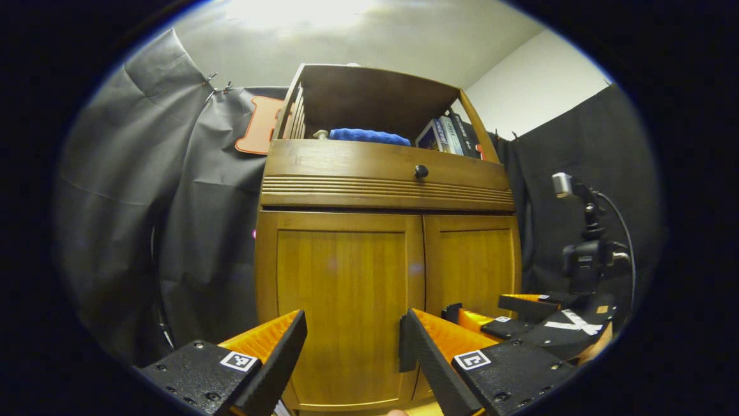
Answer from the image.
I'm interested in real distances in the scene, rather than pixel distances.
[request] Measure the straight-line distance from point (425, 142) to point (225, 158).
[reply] approximately 716 millimetres
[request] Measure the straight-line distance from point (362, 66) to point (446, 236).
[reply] approximately 619 millimetres
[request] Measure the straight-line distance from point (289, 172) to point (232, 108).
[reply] approximately 688 millimetres
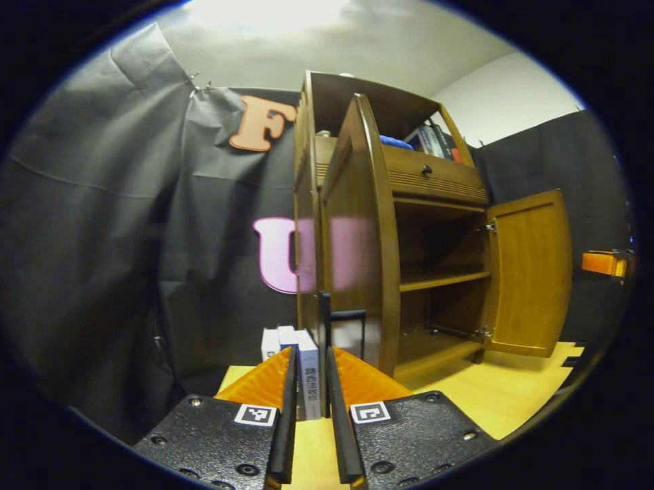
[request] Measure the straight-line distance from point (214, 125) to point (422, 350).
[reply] approximately 1201 millimetres
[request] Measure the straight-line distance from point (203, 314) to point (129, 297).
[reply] approximately 264 millimetres
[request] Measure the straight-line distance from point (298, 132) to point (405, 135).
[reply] approximately 539 millimetres
